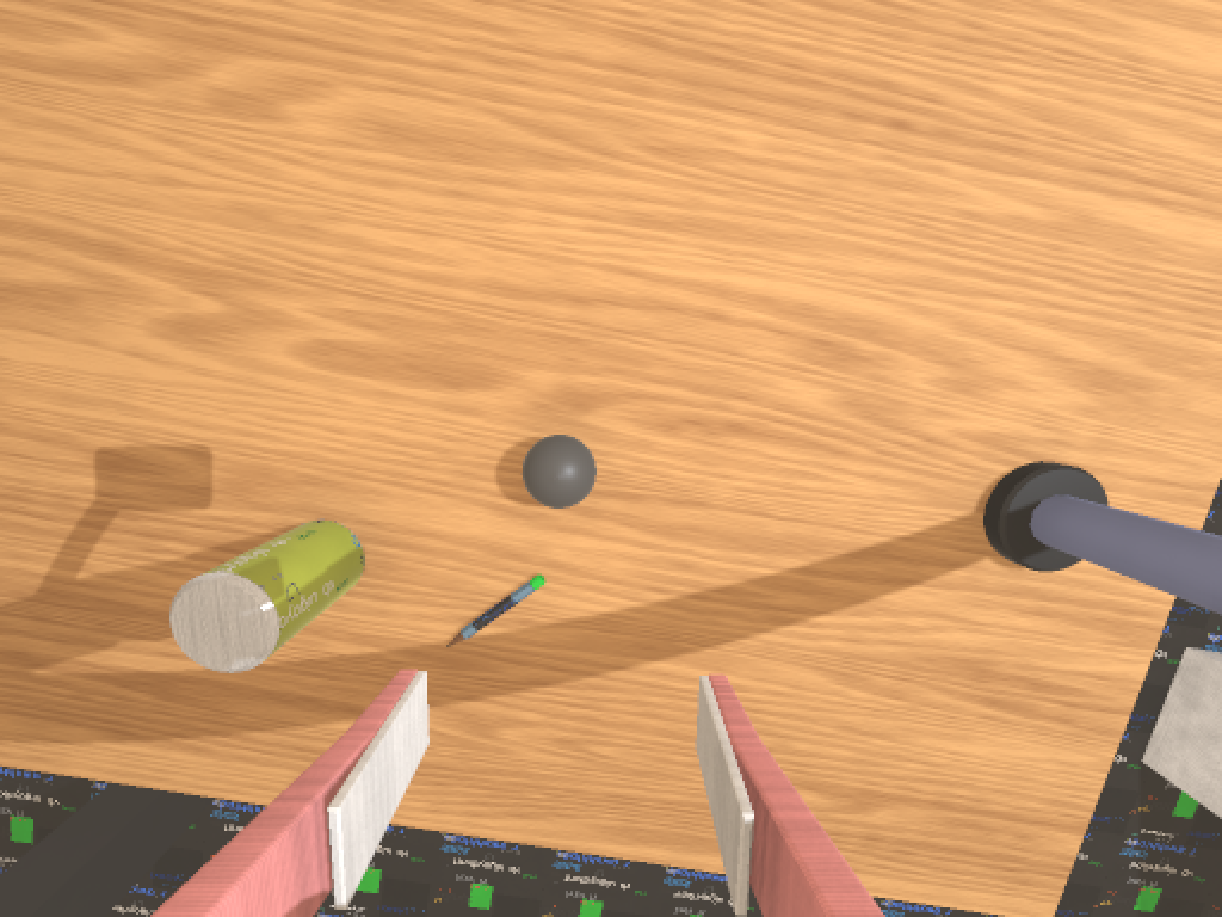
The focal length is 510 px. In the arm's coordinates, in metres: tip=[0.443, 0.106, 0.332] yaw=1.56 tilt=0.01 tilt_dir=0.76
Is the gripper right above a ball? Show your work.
Ball: at (559, 471)
Going straight down, the gripper lands at: (591, 486)
Error right in the picture ≈ -0.022 m
Error up in the picture ≈ 0.014 m
Picture right, in the arm's axes = (cos(yaw), sin(yaw)) = (cos(1.56), sin(1.56)) = (0.011, 1.000)
Picture up, in the arm's axes = (-sin(yaw), cos(yaw)) = (-1.000, 0.011)
Move = error right * picture right + error up * picture up = -0.022 * (0.011, 1.000) + 0.014 * (-1.000, 0.011) = (-0.014, -0.022) m
Target = tip + move = (0.443, 0.106) + (-0.014, -0.022) = (0.429, 0.084) m
Distance to move = sqrt((-0.014)^2 + (-0.022)^2) = 0.026 m
Lined up (within 0.02 m)? 0.026 >= 0.02, so no
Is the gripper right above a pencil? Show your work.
Pencil: at (500, 610)
Going straight down, the gripper lands at: (591, 486)
Error right in the picture ≈ -0.077 m
Error up in the picture ≈ -0.114 m
Picture right, in the arm's axes = (cos(yaw), sin(yaw)) = (cos(1.56), sin(1.56)) = (0.011, 1.000)
Picture up, in the arm's axes = (-sin(yaw), cos(yaw)) = (-1.000, 0.011)
Move = error right * picture right + error up * picture up = -0.077 * (0.011, 1.000) + (-0.114) * (-1.000, 0.011) = (0.113, -0.078) m
Target = tip + move = (0.443, 0.106) + (0.113, -0.078) = (0.556, 0.028) m
Distance to move = sqrt(0.113^2 + (-0.078)^2) = 0.137 m
Lined up (within 0.02 m)? 0.137 >= 0.02, so no
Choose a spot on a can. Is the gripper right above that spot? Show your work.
Can: at (266, 595)
Going straight down, the gripper lands at: (591, 486)
Error right in the picture ≈ -0.195 m
Error up in the picture ≈ -0.054 m
Picture right, in the arm's axes = (cos(yaw), sin(yaw)) = (cos(1.56), sin(1.56)) = (0.011, 1.000)
Picture up, in the arm's axes = (-sin(yaw), cos(yaw)) = (-1.000, 0.011)
Move = error right * picture right + error up * picture up = -0.195 * (0.011, 1.000) + (-0.054) * (-1.000, 0.011) = (0.052, -0.196) m
Target = tip + move = (0.443, 0.106) + (0.052, -0.196) = (0.495, -0.090) m
Distance to move = sqrt(0.052^2 + (-0.196)^2) = 0.203 m
Lined up (within 0.02 m)? 0.203 >= 0.02, so no
